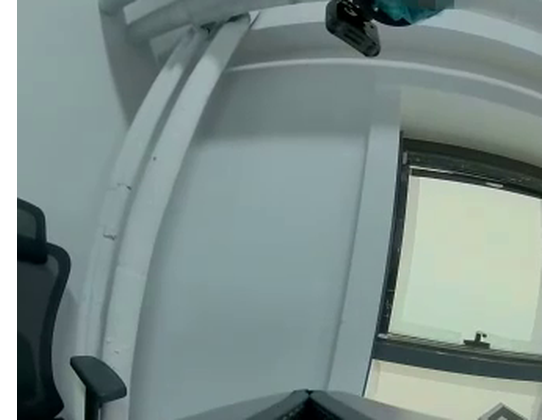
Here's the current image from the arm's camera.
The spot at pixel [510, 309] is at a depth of 654 mm.
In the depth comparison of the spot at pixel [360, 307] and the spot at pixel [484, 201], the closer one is the spot at pixel [360, 307].
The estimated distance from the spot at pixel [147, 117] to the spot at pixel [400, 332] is 1233 mm.
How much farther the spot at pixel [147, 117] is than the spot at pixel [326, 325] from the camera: 225 mm.
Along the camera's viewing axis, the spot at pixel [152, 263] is 853 mm out.
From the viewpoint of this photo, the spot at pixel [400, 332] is 769 mm away.
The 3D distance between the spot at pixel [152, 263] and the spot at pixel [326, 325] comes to 689 mm.
